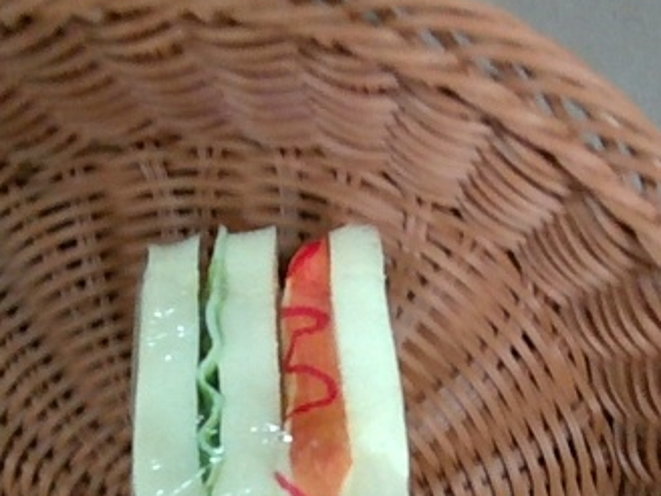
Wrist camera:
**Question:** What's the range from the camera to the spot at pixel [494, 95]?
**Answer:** The depth is 5.6in.

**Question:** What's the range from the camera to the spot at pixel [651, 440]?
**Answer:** The depth is 7.2in.

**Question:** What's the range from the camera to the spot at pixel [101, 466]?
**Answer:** The depth is 8.1in.

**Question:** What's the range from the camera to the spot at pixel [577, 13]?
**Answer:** The depth is 7.7in.

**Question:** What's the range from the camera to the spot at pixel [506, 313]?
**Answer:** The depth is 7.6in.

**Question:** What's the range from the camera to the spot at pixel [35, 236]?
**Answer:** The depth is 7.9in.

